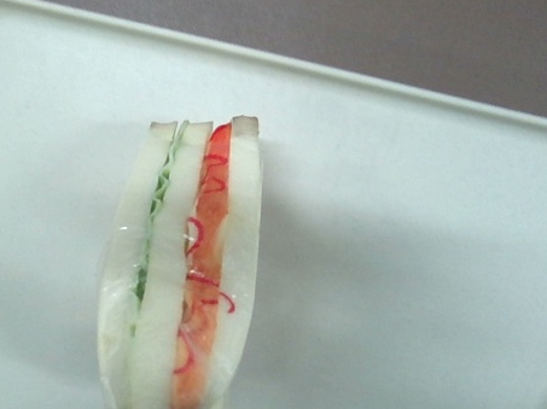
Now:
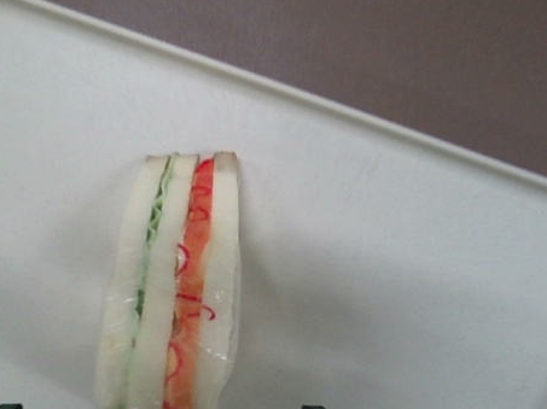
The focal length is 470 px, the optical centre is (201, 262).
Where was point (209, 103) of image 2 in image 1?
[227, 86]
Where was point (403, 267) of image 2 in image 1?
[432, 226]
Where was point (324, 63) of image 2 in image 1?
[337, 33]
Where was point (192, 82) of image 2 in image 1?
[208, 68]
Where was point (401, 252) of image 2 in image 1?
[429, 213]
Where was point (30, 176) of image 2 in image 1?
[60, 178]
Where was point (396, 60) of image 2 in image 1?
[410, 22]
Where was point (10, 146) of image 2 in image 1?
[36, 151]
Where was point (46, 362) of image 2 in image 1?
[95, 353]
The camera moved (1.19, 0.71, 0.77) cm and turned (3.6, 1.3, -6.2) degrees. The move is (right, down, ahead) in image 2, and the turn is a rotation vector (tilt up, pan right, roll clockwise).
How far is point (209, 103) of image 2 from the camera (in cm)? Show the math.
Match in image 1: (227, 86)
Lens distortion: small
With the camera's turn undone = (227, 86) rotated by (-3.6, -1.3, 6.2) degrees = (233, 122)
Shift in x = 233 - 209 = 24 px
Pixels from centre = 233 - 201 = 32 px
Depth = (focal length * move right - pixels from centre * move ahead) / shift = (470 * 1.19 - 32 * 0.77) / 24 = (559.3 - 24.64) / 24 = 534.66 / 24 = 22.3 cm
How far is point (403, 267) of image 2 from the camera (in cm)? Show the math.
Match in image 1: (432, 226)
Lens distortion: small
With the camera's turn undone = (432, 226) rotated by (-3.6, -1.3, 6.2) degrees = (420, 280)
Shift in x = 420 - 403 = 17 px
Pixels from centre = 420 - 201 = 219 px
Depth = (focal length * move right - pixels from centre * move ahead) / shift = (470 * 1.19 - 219 * 0.77) / 17 = (559.3 - 168.63) / 17 = 390.67 / 17 = 23.0 cm
